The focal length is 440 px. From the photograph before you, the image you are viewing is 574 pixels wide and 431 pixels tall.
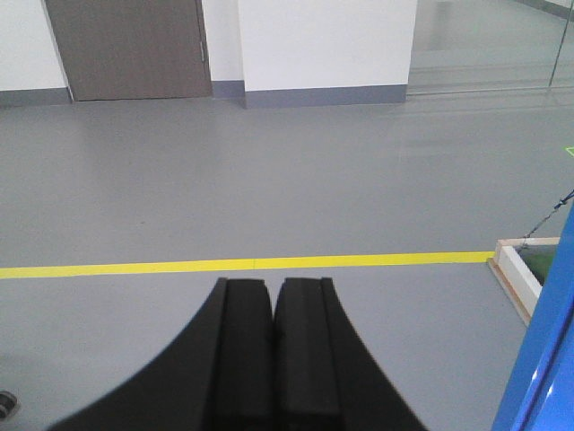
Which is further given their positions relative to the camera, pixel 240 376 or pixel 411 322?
pixel 411 322

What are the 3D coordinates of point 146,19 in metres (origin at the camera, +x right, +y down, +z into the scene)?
(-0.769, -1.053, 2.659)

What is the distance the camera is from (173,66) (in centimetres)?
279.4

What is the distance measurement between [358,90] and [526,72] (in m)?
1.098

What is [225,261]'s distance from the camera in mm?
1490

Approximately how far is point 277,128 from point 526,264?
1.425 m

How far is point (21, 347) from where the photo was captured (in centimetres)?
123.1

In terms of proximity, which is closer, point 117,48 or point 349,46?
point 349,46

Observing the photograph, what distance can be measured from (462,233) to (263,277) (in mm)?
721

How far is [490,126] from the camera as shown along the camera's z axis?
2.274m

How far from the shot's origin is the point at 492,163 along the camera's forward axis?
1954 mm

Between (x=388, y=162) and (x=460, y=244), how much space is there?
0.619 metres

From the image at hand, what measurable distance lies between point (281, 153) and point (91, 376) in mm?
1300

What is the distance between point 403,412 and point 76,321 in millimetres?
1380

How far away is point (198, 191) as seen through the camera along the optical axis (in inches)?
74.15

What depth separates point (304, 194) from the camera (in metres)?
1.822

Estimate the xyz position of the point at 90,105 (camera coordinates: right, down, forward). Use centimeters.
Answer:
(-119.8, -58.4, 288.1)

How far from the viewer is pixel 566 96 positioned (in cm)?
254.1

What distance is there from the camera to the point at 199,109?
2.717 metres

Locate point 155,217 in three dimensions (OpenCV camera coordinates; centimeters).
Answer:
(-47.0, 8.6, 173.9)

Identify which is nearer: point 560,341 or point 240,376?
point 240,376

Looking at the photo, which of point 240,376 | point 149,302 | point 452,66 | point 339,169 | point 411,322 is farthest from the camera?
point 452,66

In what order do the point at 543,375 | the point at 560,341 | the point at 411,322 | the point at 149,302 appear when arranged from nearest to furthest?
1. the point at 560,341
2. the point at 543,375
3. the point at 411,322
4. the point at 149,302
